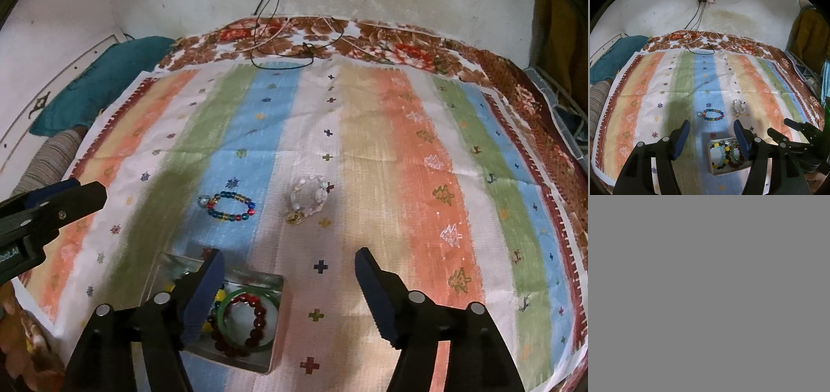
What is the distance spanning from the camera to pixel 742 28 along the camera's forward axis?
28.19 inches

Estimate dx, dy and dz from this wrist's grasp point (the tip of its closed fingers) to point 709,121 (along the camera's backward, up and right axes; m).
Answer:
(-0.172, -0.041, -0.008)

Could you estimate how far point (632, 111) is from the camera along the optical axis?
26.2 centimetres

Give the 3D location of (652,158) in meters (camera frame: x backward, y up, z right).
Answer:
(-0.187, -0.175, -0.172)

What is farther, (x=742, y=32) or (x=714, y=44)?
(x=742, y=32)

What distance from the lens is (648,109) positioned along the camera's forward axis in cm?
28.3

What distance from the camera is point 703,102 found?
34.7 centimetres

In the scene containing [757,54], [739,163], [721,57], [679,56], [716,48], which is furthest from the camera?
[757,54]

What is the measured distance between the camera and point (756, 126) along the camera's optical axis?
30.7 cm

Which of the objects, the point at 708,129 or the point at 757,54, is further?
the point at 757,54

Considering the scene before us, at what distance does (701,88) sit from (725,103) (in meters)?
0.118

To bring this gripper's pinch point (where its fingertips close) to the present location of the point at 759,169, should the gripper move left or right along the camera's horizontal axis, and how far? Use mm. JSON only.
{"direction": "right", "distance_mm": 32}

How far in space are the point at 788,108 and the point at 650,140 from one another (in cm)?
66.7

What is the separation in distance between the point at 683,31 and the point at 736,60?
604 mm

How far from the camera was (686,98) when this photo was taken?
344mm

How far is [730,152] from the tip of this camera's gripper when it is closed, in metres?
0.173

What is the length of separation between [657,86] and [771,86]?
630 millimetres

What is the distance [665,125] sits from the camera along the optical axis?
0.867ft

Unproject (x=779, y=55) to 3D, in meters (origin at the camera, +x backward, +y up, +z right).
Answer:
(-0.787, 0.522, 0.816)

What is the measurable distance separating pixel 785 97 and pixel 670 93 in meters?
0.639

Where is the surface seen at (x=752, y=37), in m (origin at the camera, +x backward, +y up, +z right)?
(-0.799, 0.696, 0.471)

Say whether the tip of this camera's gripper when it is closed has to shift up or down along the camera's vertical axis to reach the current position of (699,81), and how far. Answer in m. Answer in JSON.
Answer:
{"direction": "up", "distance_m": 0.112}

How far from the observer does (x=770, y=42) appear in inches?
32.17

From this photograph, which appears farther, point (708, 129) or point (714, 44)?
point (714, 44)

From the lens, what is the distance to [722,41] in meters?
0.711

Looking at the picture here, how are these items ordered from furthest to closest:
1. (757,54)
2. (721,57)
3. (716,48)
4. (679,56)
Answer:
(757,54), (716,48), (721,57), (679,56)

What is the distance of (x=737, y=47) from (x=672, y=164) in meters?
0.890
